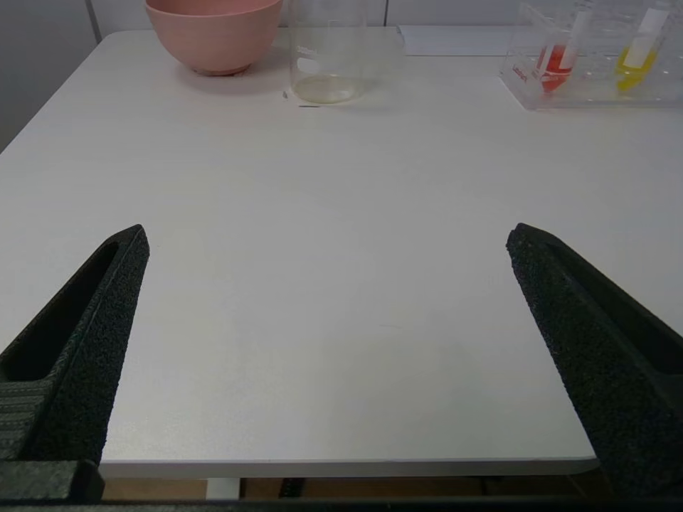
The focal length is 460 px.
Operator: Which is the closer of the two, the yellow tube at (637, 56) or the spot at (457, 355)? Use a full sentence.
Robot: Checking the yellow tube at (637, 56) against the spot at (457, 355), the one with less depth is the spot at (457, 355).
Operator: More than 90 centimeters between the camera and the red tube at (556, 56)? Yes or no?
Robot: No.
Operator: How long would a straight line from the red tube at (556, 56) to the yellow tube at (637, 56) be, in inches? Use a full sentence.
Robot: Taking depth into account, the red tube at (556, 56) and the yellow tube at (637, 56) are 2.8 inches apart.
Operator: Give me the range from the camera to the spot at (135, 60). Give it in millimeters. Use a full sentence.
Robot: In camera coordinates, the spot at (135, 60) has a depth of 516 millimeters.
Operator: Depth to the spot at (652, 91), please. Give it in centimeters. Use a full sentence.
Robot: In camera coordinates, the spot at (652, 91) has a depth of 46.9 centimeters.
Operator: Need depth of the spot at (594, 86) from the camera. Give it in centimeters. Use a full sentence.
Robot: The range from the camera to the spot at (594, 86) is 45.7 centimeters.
